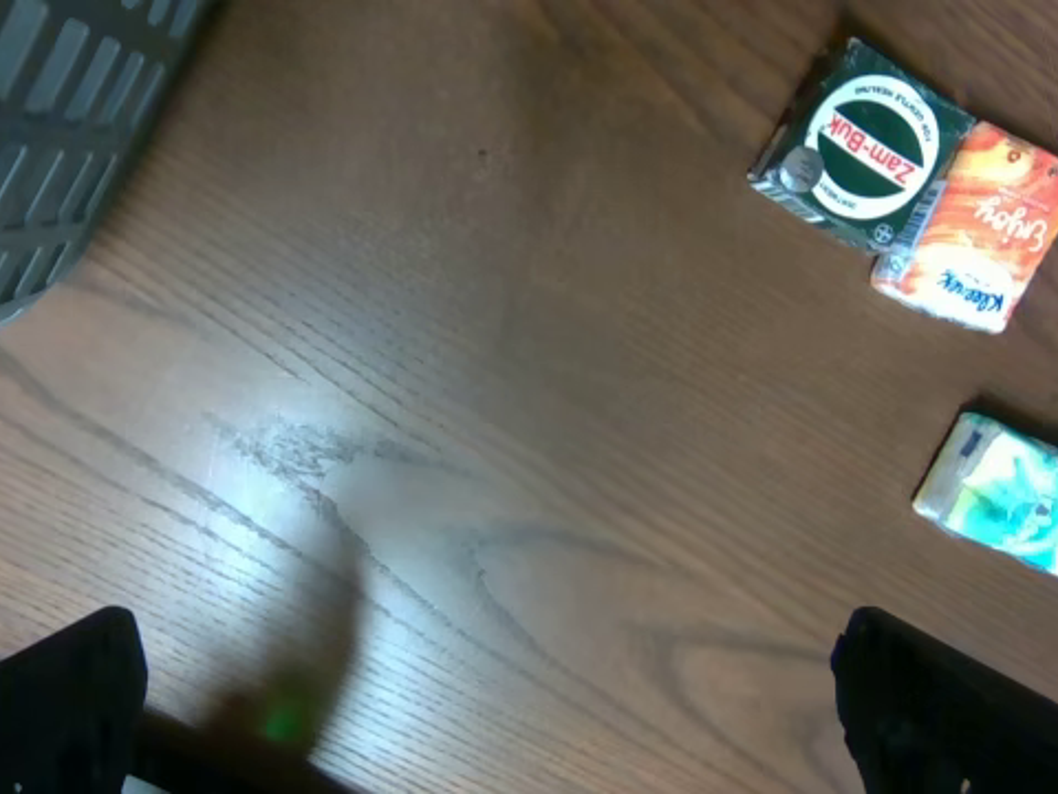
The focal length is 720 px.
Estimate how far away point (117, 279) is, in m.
0.313
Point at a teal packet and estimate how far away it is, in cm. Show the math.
Pixel: (1015, 495)
Opposite edges: (998, 550), (1042, 444)
Apparent size = sqrt((1042 - 998)**2 + (550 - 444)**2) = 115 px
Actual size ~ 5.1 cm
Distance = focal length * actual size / apparent size = 720 * 5.1 / 115 = 31.9 cm
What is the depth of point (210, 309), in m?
0.317
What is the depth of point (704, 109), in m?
0.305
